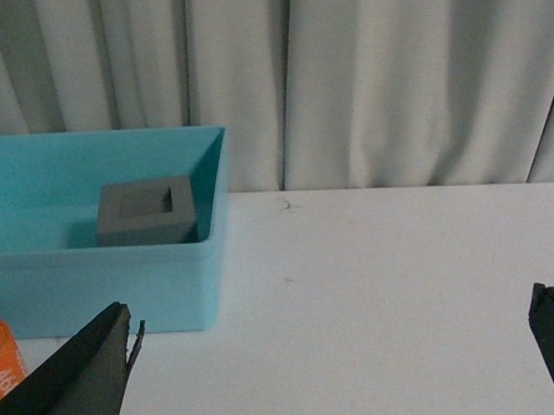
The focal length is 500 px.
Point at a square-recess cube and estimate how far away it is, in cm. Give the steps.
Pixel: (143, 213)
Endpoints: (97, 218), (194, 207)
Size in pixels = √((194 - 97)² + (218 - 207)²) = 98 px
True size ≈ 8.9 cm
Depth = focal length · true size / size in pixels = 500 · 8.9 / 98 = 45.4 cm
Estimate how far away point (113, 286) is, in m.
0.411
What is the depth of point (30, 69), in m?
0.573
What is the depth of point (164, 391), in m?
0.397
